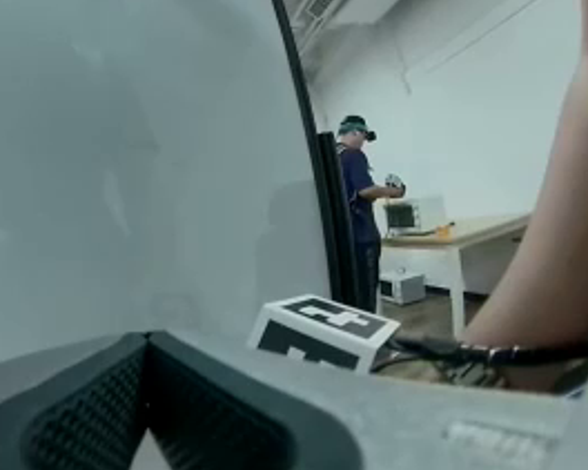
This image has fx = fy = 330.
Relative to the camera, the spot at pixel (x=350, y=16) is deeper than the spot at pixel (x=54, y=190) by 313.7 cm.
Depth comparison of the spot at pixel (x=99, y=99) and the spot at pixel (x=377, y=116): the farther is the spot at pixel (x=377, y=116).
The camera is separated from the spot at pixel (x=43, y=45) by 14.5 cm.
